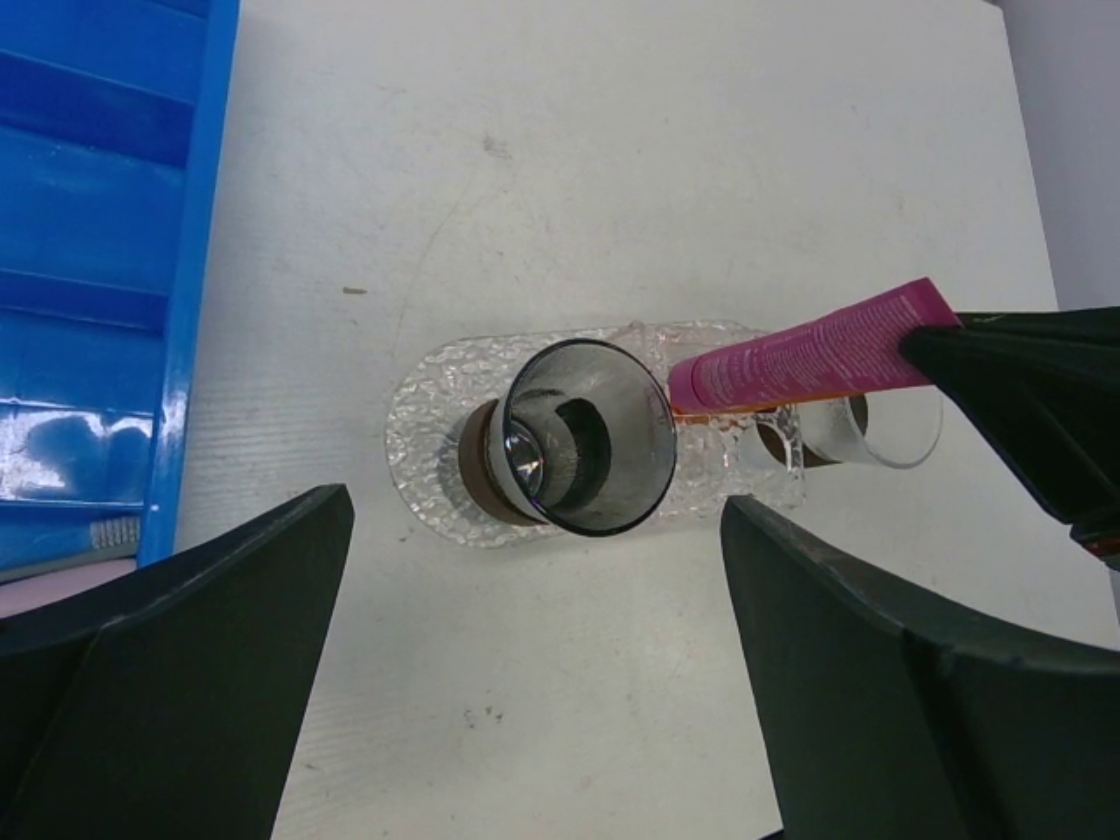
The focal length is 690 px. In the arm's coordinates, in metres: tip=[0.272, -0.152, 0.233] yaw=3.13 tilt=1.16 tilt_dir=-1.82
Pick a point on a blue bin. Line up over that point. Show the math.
Blue bin: at (114, 86)
Where the gripper would land: (336, 542)
Error right in the image ≈ -0.112 m
Error up in the image ≈ 0.174 m
Image right, in the arm's axes = (cos(yaw), sin(yaw)) = (cos(3.13), sin(3.13)) = (-1.000, 0.012)
Image up, in the arm's axes = (-sin(yaw), cos(yaw)) = (-0.012, -1.000)
Move = error right * image right + error up * image up = -0.112 * (-1.000, 0.012) + 0.174 * (-0.012, -1.000) = (0.110, -0.175) m
New position = tip + move = (0.272, -0.152) + (0.110, -0.175) = (0.382, -0.327) m
Length of the move = sqrt(0.110^2 + (-0.175)^2) = 0.207 m
Lined up before moving (within 0.02 m)? 0.207 >= 0.02, so no
